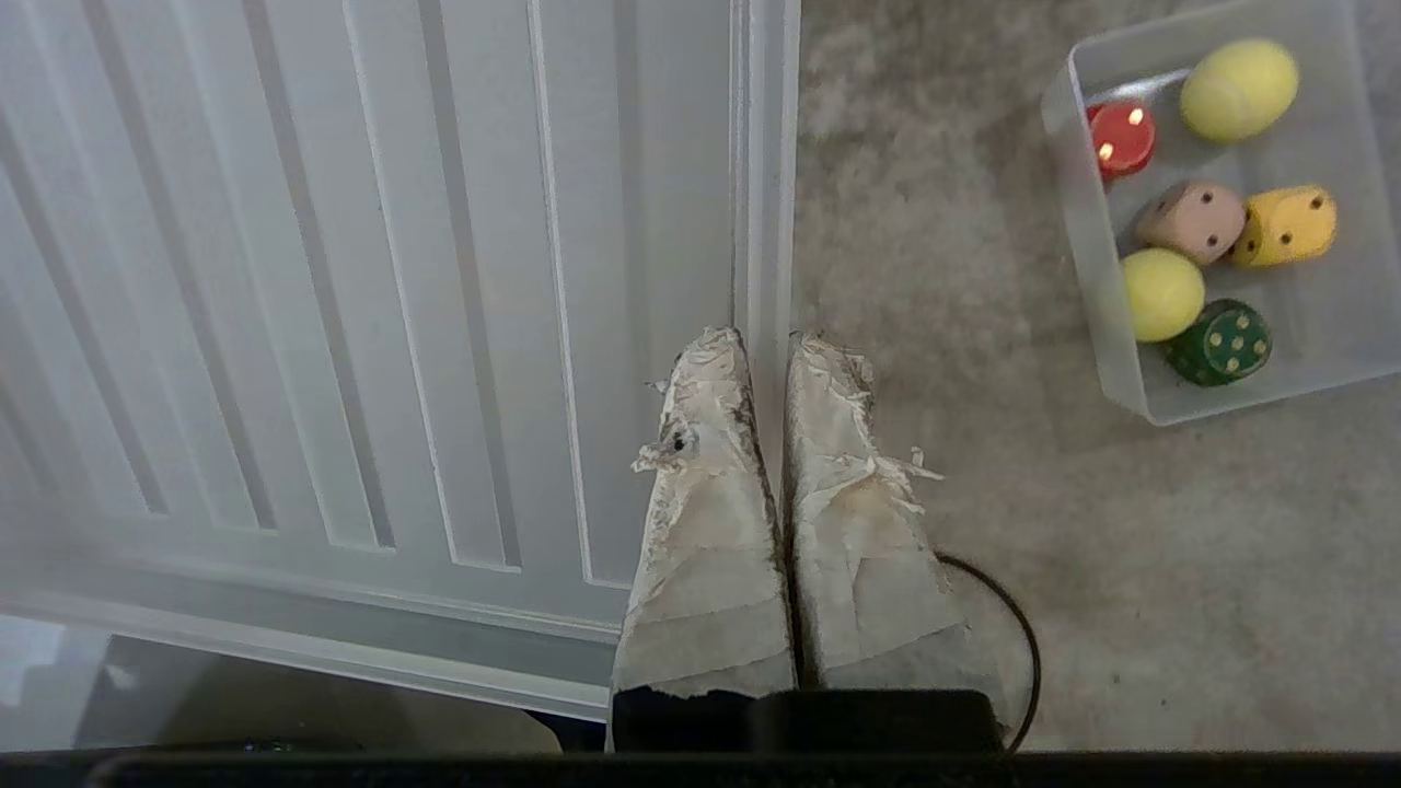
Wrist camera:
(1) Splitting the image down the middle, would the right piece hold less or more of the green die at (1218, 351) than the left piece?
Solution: more
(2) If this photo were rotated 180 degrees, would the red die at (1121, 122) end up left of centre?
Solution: yes
